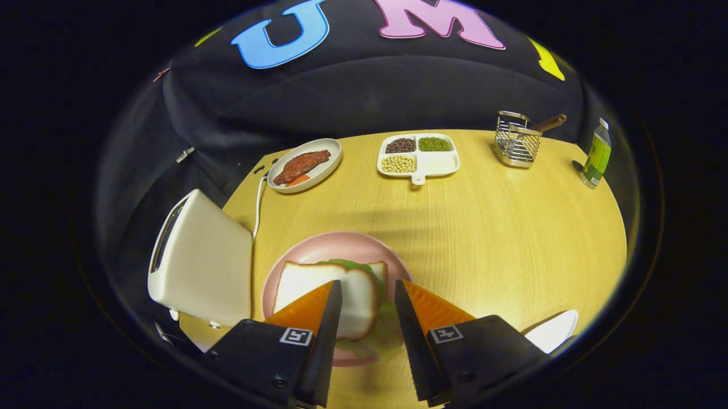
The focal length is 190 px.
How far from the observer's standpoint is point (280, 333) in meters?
0.06

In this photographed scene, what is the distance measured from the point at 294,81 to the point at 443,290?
621 millimetres

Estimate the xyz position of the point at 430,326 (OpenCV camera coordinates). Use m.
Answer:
(0.033, 0.070, 0.077)

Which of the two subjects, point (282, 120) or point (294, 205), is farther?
point (282, 120)

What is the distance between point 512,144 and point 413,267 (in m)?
0.31

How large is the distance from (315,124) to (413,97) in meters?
0.30

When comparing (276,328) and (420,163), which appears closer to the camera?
(276,328)

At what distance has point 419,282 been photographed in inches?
7.98

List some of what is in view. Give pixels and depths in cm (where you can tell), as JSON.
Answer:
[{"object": "pink plate", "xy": [330, 250], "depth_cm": 24.3}, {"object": "pale wooden table", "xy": [483, 227], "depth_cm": 22.1}, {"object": "bread slice", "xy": [303, 279]}, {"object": "white toaster", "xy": [199, 261]}]

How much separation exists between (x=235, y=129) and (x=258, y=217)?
0.52 m

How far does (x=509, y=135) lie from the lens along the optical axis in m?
0.23

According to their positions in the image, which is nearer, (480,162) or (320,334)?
(320,334)

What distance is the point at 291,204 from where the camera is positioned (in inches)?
14.01

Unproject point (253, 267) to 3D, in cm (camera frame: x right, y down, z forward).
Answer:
(-20.0, 11.2, 26.7)

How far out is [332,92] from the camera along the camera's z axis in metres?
0.39

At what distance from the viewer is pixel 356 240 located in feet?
0.77

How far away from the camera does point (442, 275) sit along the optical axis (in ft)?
0.66

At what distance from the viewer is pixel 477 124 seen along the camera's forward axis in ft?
1.32
